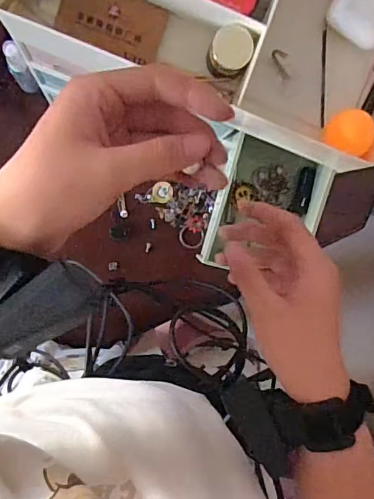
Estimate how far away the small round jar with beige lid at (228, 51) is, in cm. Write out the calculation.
Edges: (230, 24), (230, 78)
True span ≈ 4.2 cm
Apparent span = 78 - 24 = 54 px
Focal length ≈ 460 px
Depth = focal length · true span / apparent span = 460 · 4.2 / 54 = 35.8 cm
